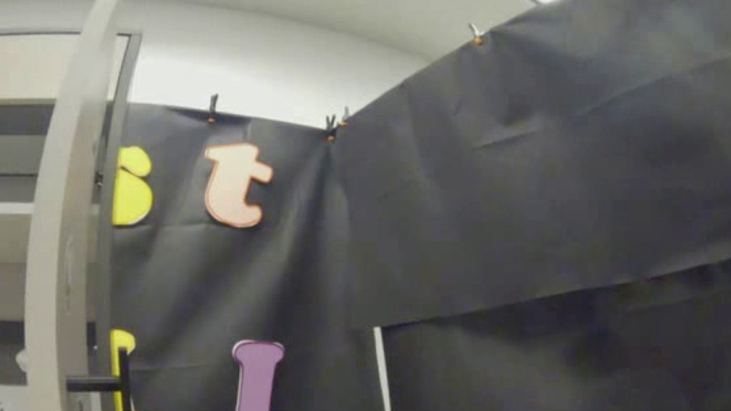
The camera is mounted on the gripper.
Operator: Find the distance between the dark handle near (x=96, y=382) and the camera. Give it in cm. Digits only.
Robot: 15.7
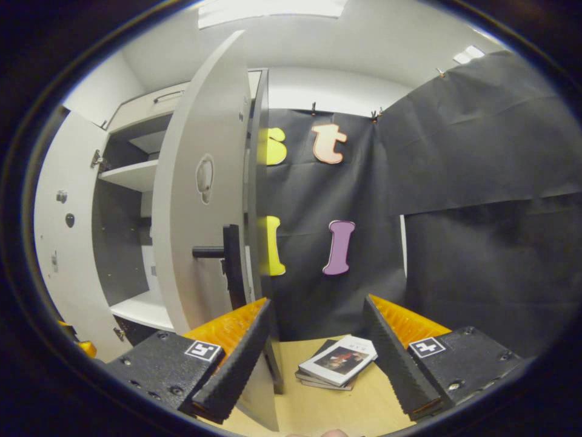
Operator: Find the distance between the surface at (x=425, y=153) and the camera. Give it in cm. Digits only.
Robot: 59.0
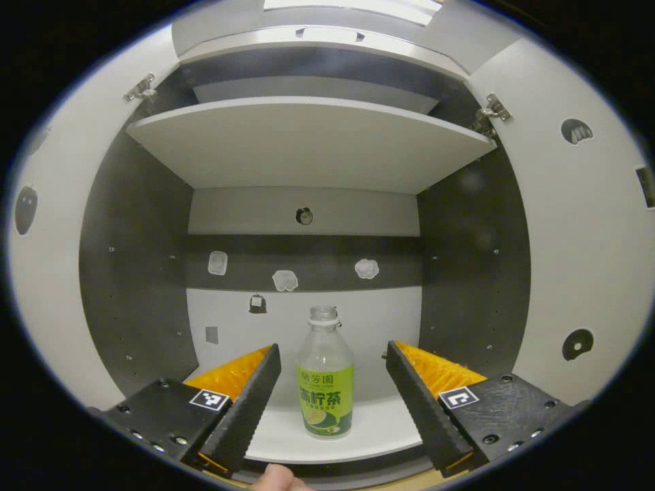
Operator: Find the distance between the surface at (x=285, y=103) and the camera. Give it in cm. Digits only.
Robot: 17.6
